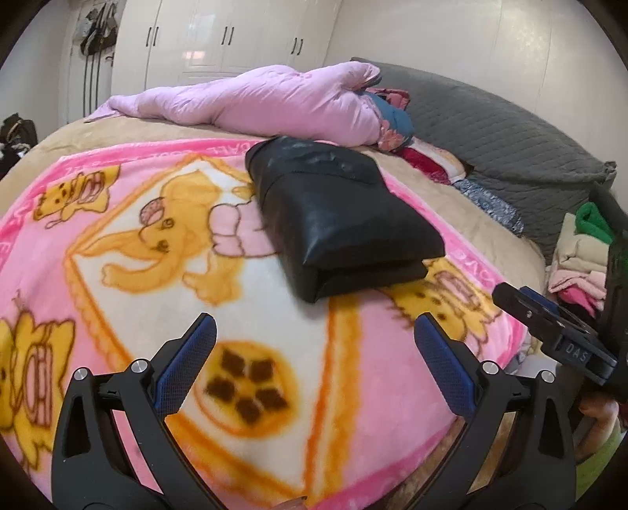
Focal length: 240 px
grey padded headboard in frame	Yep.
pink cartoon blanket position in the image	(149, 243)
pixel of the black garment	(338, 220)
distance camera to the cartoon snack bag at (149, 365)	Not in frame.
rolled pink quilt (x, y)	(255, 102)
